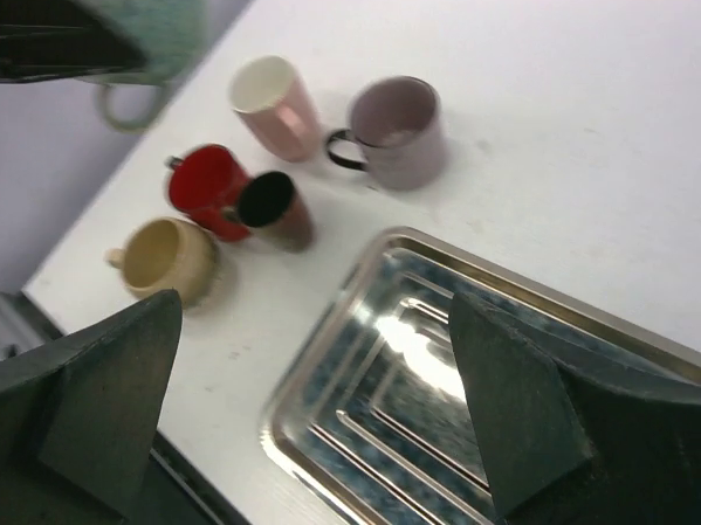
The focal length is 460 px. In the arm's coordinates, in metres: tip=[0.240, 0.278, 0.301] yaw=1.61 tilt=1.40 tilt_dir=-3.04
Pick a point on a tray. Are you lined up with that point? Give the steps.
Tray: pixel (366, 419)
Going straight down, the gripper lands at: (451, 427)
Gap right in the image ≈ -0.073 m
Gap up in the image ≈ 0.011 m
Image right, in the arm's axes = (cos(yaw), sin(yaw)) = (cos(1.61), sin(1.61)) = (-0.039, 0.999)
Image up, in the arm's axes = (-sin(yaw), cos(yaw)) = (-0.999, -0.039)
Move = gap right × image right + gap up × image up = -0.073 × (-0.039, 0.999) + 0.011 × (-0.999, -0.039) = (-0.008, -0.073) m
New position = tip + move = (0.240, 0.278) + (-0.008, -0.073) = (0.232, 0.205) m
Distance to move = √((-0.008)² + (-0.073)²) = 0.073 m
Lined up (within 0.02 m)? 0.073 ≥ 0.02, so no
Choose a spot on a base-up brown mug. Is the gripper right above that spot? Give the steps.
Base-up brown mug: pixel (270, 208)
Going straight down, the gripper lands at: (451, 427)
Gap right in the image ≈ -0.152 m
Gap up in the image ≈ 0.223 m
Image right, in the arm's axes = (cos(yaw), sin(yaw)) = (cos(1.61), sin(1.61)) = (-0.039, 0.999)
Image up, in the arm's axes = (-sin(yaw), cos(yaw)) = (-0.999, -0.039)
Move = gap right × image right + gap up × image up = -0.152 × (-0.039, 0.999) + 0.223 × (-0.999, -0.039) = (-0.217, -0.161) m
New position = tip + move = (0.240, 0.278) + (-0.217, -0.161) = (0.023, 0.117) m
Distance to move = √((-0.217)² + (-0.161)²) = 0.270 m
Lined up (within 0.02 m)? 0.270 ≥ 0.02, so no
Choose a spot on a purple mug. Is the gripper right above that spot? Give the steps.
Purple mug: pixel (394, 116)
Going straight down, the gripper lands at: (451, 427)
Gap right in the image ≈ -0.011 m
Gap up in the image ≈ 0.317 m
Image right, in the arm's axes = (cos(yaw), sin(yaw)) = (cos(1.61), sin(1.61)) = (-0.039, 0.999)
Image up, in the arm's axes = (-sin(yaw), cos(yaw)) = (-0.999, -0.039)
Move = gap right × image right + gap up × image up = -0.011 × (-0.039, 0.999) + 0.317 × (-0.999, -0.039) = (-0.316, -0.023) m
New position = tip + move = (0.240, 0.278) + (-0.316, -0.023) = (-0.076, 0.255) m
Distance to move = √((-0.316)² + (-0.023)²) = 0.317 m
Lined up (within 0.02 m)? 0.317 ≥ 0.02, so no
